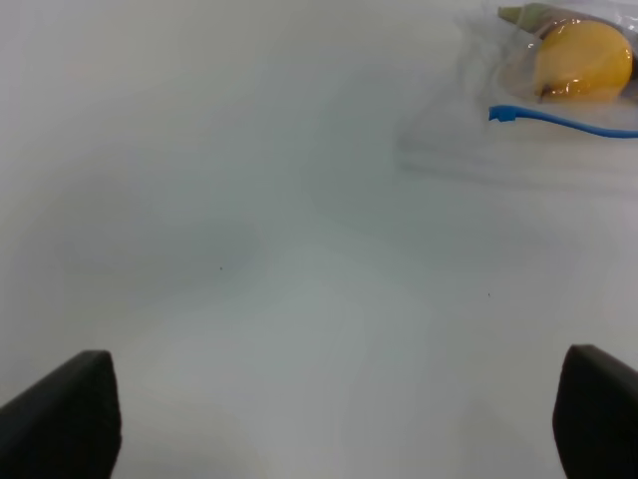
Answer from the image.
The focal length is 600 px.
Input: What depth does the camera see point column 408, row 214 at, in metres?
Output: about 0.463 m
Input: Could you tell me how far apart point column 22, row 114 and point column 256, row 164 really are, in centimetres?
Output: about 20.3 cm
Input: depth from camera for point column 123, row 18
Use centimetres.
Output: about 59.0 cm
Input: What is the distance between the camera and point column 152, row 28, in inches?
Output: about 22.9 in
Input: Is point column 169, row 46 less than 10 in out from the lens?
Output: no
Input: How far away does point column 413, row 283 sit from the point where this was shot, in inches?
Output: about 16.7 in
